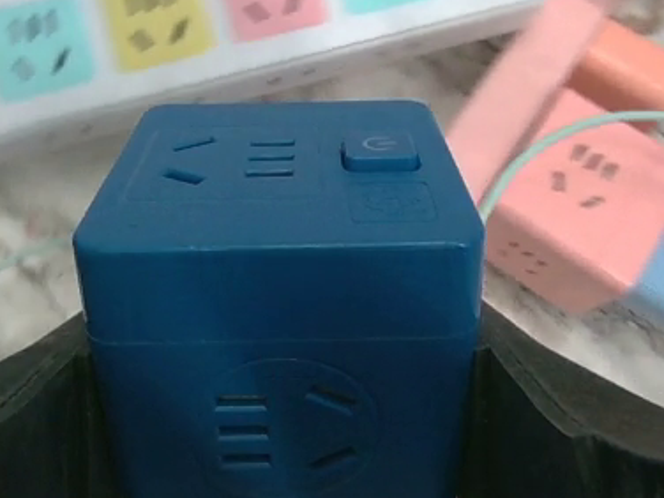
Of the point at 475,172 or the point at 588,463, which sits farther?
the point at 475,172

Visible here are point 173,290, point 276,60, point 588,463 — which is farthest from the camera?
point 276,60

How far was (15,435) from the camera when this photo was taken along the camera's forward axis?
83 mm

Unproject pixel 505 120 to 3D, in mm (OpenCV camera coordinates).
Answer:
(68, -50, 271)

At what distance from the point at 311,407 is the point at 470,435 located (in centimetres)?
2.8

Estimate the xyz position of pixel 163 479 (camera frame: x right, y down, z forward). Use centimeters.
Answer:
(-2.7, 3.7, 11.2)

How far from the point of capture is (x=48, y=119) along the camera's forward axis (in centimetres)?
24.2

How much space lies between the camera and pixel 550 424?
3.12 inches

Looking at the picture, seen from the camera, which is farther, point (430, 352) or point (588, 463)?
point (430, 352)

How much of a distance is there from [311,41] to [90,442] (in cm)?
18.1

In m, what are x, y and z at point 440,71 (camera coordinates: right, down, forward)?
(0.051, -0.083, 0.321)

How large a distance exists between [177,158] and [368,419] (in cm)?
5.4

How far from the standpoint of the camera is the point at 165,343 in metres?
0.101

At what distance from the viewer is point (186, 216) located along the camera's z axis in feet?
0.332

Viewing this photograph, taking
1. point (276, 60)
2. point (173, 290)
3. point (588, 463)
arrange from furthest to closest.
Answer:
point (276, 60), point (173, 290), point (588, 463)

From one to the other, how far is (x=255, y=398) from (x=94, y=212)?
37 millimetres

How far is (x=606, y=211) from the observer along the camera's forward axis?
0.255 m

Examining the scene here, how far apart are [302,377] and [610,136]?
20.3 cm

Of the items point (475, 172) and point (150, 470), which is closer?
point (150, 470)

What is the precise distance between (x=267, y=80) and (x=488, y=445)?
0.181 metres

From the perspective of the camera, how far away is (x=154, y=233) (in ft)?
0.320

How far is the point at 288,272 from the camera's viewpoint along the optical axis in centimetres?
9.6

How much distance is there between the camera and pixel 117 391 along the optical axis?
105mm
